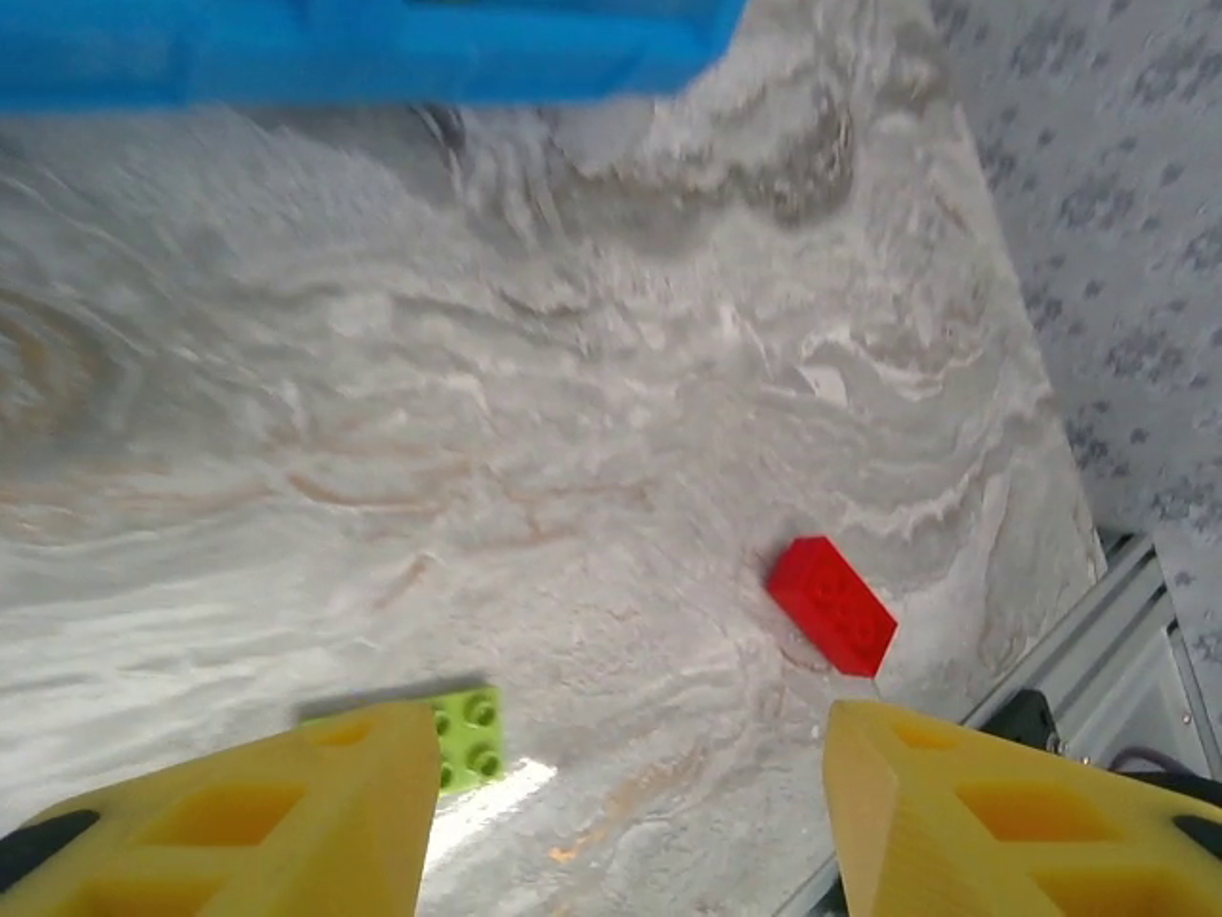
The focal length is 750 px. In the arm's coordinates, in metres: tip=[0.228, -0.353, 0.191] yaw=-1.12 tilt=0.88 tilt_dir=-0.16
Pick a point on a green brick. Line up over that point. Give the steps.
Green brick: at (472, 734)
Spot straight below the gripper: (312, 679)
Error right in the picture ~ 0.049 m
Error up in the picture ~ -0.018 m
Picture right, in the arm's axes = (cos(yaw), sin(yaw)) = (cos(-1.12), sin(-1.12)) = (0.436, -0.900)
Picture up, in the arm's axes = (-sin(yaw), cos(yaw)) = (0.900, 0.436)
Move = error right * picture right + error up * picture up = 0.049 * (0.436, -0.900) + (-0.018) * (0.900, 0.436) = (0.005, -0.052) m
Goal = tip + move = (0.228, -0.353) + (0.005, -0.052) = (0.233, -0.405) m
Distance to move = sqrt(0.005**2 + (-0.052)**2) = 0.052 m
Lined up before moving (within 0.02 m)? 0.052 >= 0.02, so no
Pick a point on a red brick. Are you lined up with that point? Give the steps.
Red brick: at (831, 604)
Spot straight below the gripper: (312, 679)
Error right in the picture ~ 0.213 m
Error up in the picture ~ 0.028 m
Picture right, in the arm's axes = (cos(yaw), sin(yaw)) = (cos(-1.12), sin(-1.12)) = (0.436, -0.900)
Picture up, in the arm's axes = (-sin(yaw), cos(yaw)) = (0.900, 0.436)
Move = error right * picture right + error up * picture up = 0.213 * (0.436, -0.900) + 0.028 * (0.900, 0.436) = (0.118, -0.179) m
Goal = tip + move = (0.228, -0.353) + (0.118, -0.179) = (0.346, -0.532) m
Distance to move = sqrt(0.118**2 + (-0.179)**2) = 0.214 m
Lined up (within 0.02 m)? 0.214 >= 0.02, so no
